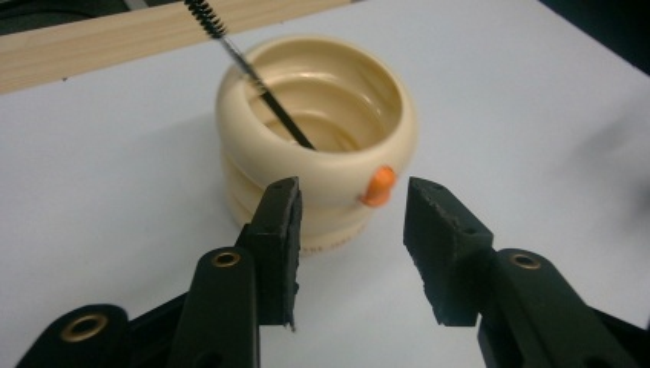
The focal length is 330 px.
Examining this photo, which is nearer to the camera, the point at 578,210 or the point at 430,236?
the point at 430,236

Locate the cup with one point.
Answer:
[318, 138]

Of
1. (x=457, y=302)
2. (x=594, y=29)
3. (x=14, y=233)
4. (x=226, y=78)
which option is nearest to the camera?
(x=457, y=302)

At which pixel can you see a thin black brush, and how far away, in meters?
[253,72], 0.160 meters

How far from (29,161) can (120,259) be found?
0.310 feet

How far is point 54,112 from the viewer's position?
0.236 m

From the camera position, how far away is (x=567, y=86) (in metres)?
0.384

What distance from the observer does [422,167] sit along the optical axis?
0.278 meters

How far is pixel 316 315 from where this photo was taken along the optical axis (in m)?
0.201

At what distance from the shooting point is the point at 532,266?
2.67 inches

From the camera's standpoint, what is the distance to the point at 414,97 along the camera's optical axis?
321 millimetres

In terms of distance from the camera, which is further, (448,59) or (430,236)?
(448,59)

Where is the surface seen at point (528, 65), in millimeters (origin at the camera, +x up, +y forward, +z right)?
(142, 392, 241)

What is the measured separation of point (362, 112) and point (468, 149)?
0.482 feet

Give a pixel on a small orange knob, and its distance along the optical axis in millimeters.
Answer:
[379, 184], 147 millimeters

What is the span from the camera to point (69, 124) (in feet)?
0.765

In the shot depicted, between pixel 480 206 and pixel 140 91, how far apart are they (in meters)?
0.286

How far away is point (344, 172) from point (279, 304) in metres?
0.075

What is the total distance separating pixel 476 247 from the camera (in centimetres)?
7.3

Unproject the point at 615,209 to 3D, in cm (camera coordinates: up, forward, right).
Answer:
(-2.3, 29.8, 26.2)
